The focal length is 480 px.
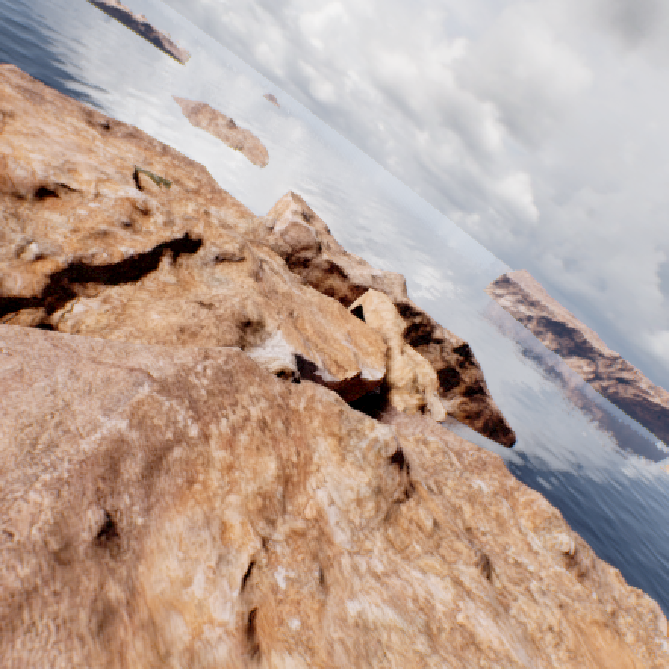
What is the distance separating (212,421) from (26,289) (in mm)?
12556

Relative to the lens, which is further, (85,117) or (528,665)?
(85,117)

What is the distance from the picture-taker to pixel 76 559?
1459cm

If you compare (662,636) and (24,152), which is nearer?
(24,152)

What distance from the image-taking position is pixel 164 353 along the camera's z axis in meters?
24.7

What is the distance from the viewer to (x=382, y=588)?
23.7 m

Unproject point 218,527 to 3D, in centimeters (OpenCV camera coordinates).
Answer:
(-474, 777, 1950)

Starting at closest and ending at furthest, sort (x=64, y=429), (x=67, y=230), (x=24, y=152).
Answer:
1. (x=64, y=429)
2. (x=67, y=230)
3. (x=24, y=152)

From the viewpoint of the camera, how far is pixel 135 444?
18.6 m

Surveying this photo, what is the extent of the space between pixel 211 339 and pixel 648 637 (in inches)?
1873

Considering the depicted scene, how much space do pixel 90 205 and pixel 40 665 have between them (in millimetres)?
29458

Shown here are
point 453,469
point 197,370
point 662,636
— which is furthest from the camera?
point 662,636

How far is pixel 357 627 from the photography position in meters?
20.9

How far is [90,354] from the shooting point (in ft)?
75.5

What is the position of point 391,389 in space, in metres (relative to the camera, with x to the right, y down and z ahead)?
(6.12, 6.13, 55.09)

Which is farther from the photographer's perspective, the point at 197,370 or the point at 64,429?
the point at 197,370

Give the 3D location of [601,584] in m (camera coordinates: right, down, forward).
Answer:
(25.06, 23.68, 48.91)

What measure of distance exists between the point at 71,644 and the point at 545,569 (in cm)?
3212

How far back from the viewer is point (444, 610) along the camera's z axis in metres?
24.6

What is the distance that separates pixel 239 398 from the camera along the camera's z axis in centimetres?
2553

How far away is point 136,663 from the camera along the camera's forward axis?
1389 cm

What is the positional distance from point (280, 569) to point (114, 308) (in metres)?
18.2

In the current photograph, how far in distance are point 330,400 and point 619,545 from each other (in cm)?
7219
